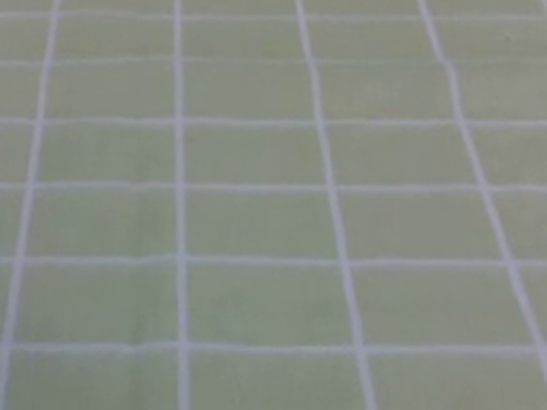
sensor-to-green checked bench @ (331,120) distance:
17.0 inches
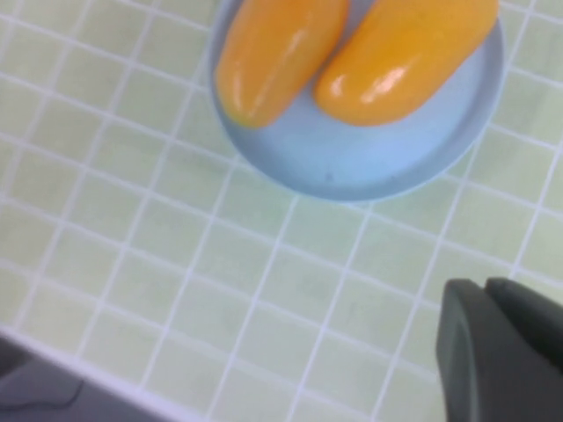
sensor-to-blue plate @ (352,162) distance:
13.9 inches
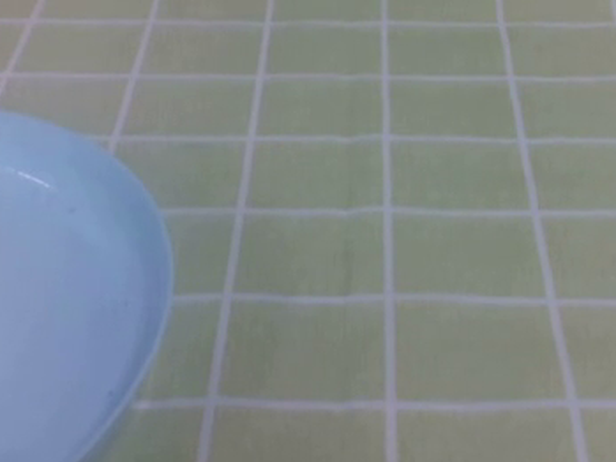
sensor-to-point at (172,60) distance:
15.6 inches
